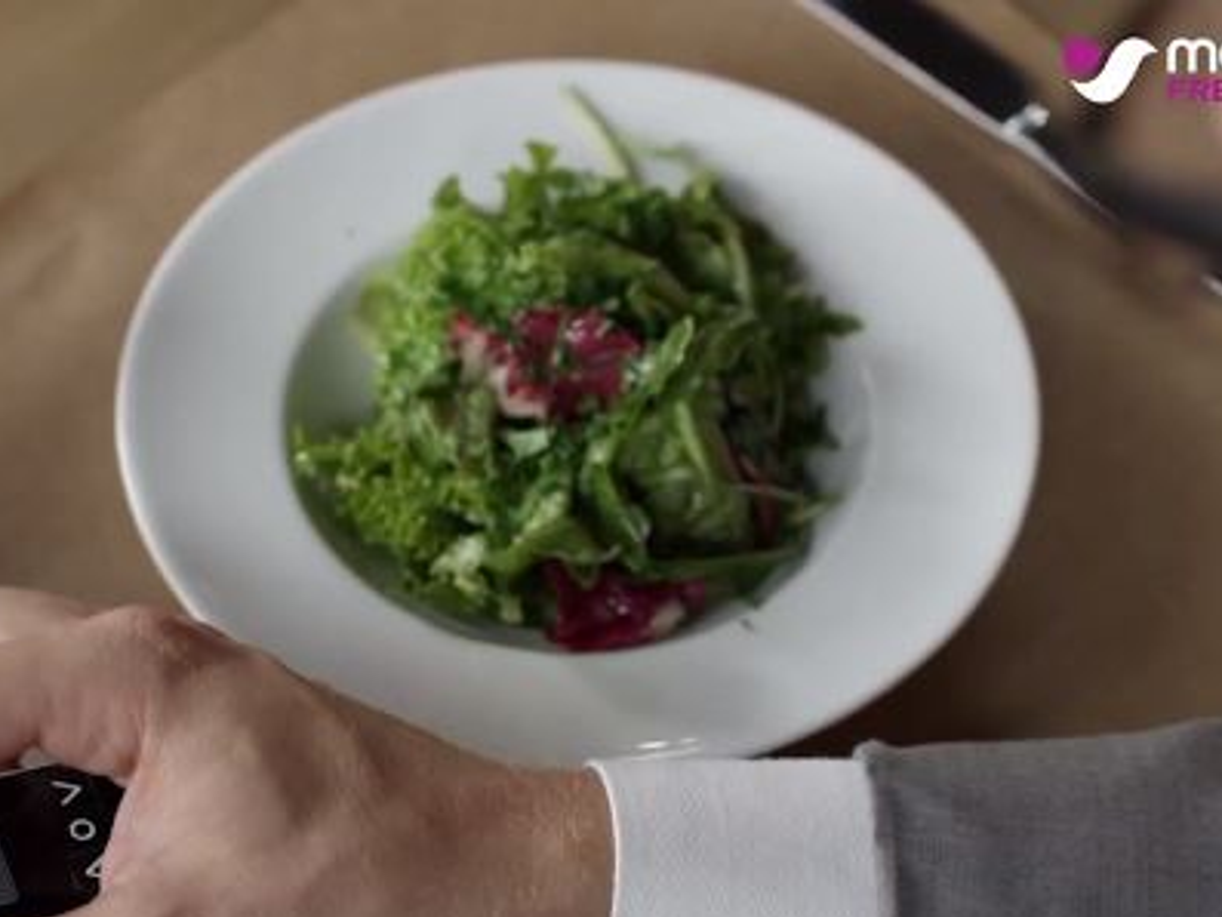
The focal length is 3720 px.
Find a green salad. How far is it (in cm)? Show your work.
Pixel: (583, 407)
Opposite edges: (367, 543), (798, 266)
Span in pixels = √((798 - 367)² + (543 - 266)²) = 512 px
Actual span ≈ 15.1 cm
Distance from the camera = focal length × actual span / span in pixels = 3720 × 15.1 / 512 = 109.7 cm
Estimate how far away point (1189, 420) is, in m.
1.10
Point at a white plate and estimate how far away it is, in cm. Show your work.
Pixel: (309, 358)
Opposite edges: (124, 376), (1035, 456)
Span in pixels = √((1035 - 124)² + (456 - 376)²) = 915 px
Actual span ≈ 26.4 cm
Distance from the camera = focal length × actual span / span in pixels = 3720 × 26.4 / 915 = 107.3 cm
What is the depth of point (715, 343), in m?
1.08
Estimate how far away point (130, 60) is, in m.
1.17
